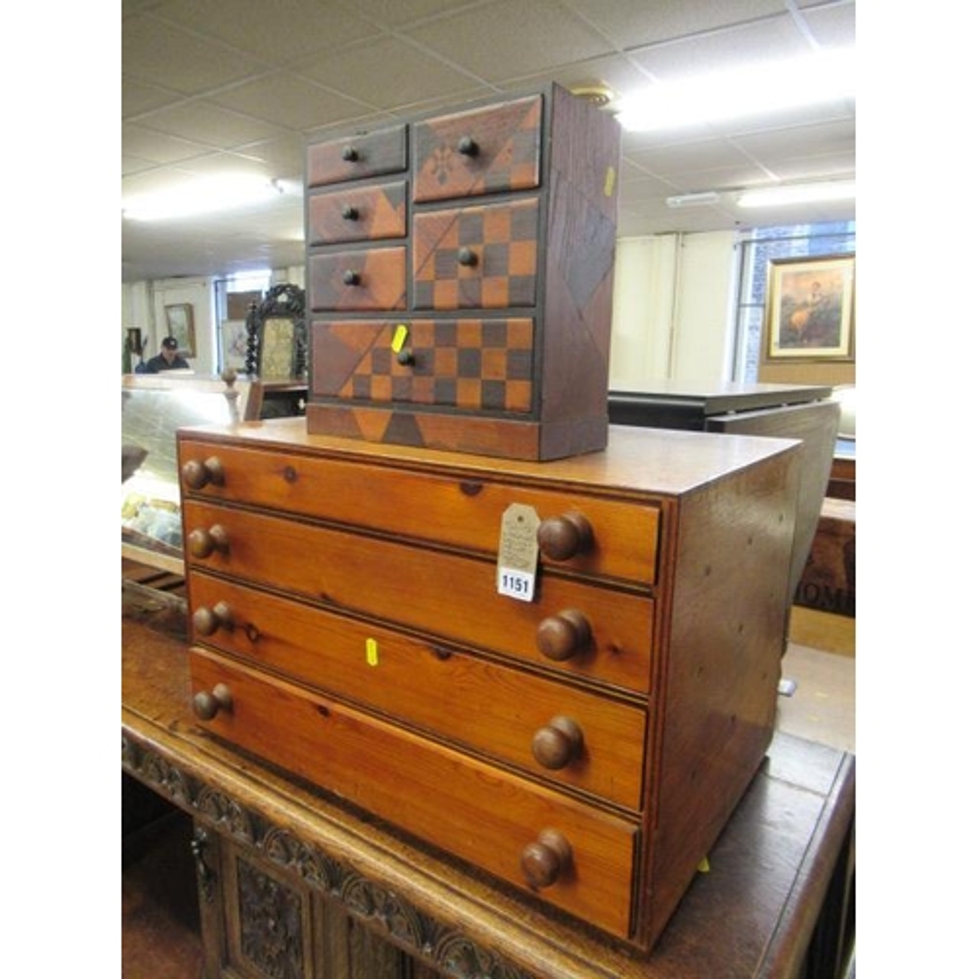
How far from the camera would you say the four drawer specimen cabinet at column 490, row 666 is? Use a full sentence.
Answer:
The estimated depth of the four drawer specimen cabinet at column 490, row 666 from the camera is 98.6 cm.
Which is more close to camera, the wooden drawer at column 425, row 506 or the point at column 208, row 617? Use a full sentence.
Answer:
Of the wooden drawer at column 425, row 506 and the point at column 208, row 617, the shallower in depth is the wooden drawer at column 425, row 506.
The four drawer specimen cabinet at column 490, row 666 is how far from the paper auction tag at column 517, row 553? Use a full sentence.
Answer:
In the real scene, the paper auction tag at column 517, row 553 and the four drawer specimen cabinet at column 490, row 666 are separated by 12.6 cm, point to point.
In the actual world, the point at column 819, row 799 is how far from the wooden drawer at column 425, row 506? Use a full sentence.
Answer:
Between the point at column 819, row 799 and the wooden drawer at column 425, row 506, the distance is 59.7 cm.
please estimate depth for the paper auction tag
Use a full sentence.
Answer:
The image puts the paper auction tag at a depth of 93.8 cm.
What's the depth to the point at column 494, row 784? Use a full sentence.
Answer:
The distance between the lens and the point at column 494, row 784 is 99.0 cm.
